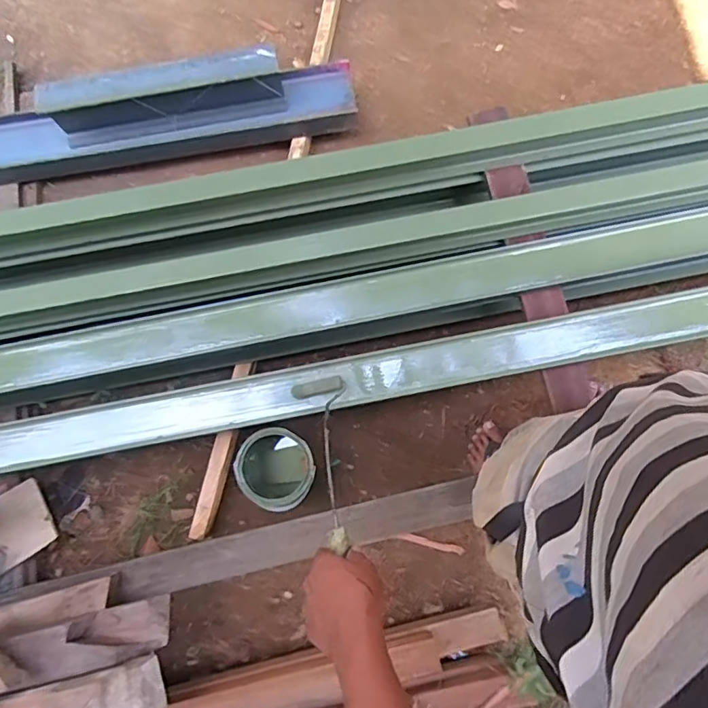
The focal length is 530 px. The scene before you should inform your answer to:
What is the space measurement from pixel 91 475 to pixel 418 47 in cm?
147.3

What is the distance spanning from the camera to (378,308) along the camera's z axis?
1.176 metres

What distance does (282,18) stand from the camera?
157.4 centimetres

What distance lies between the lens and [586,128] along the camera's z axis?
44.35 inches

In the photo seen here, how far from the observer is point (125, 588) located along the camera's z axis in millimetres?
1223

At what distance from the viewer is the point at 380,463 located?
1349mm

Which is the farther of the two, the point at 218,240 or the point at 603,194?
the point at 218,240

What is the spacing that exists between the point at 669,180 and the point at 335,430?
936 mm

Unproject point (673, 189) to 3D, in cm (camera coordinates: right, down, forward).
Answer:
(67.3, -34.7, 112.1)

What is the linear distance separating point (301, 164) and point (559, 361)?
2.256 ft

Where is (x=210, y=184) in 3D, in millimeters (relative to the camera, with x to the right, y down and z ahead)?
(-317, -373, 1173)

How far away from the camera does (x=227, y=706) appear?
44.18 inches

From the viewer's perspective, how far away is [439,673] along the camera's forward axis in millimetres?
1106

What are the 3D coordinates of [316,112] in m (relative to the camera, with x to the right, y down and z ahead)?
(-0.098, -0.627, 1.382)

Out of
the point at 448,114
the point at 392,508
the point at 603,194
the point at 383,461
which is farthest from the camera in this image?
the point at 448,114

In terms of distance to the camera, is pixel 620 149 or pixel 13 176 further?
pixel 13 176

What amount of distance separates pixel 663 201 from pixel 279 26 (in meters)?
1.159

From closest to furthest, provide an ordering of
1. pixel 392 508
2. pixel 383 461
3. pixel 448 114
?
pixel 392 508 → pixel 383 461 → pixel 448 114

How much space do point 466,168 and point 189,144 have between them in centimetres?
76.0

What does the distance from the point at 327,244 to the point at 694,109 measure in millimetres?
839

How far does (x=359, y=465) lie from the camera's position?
1.349 metres

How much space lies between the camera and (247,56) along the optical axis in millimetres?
1268

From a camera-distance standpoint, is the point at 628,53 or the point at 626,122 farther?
the point at 628,53
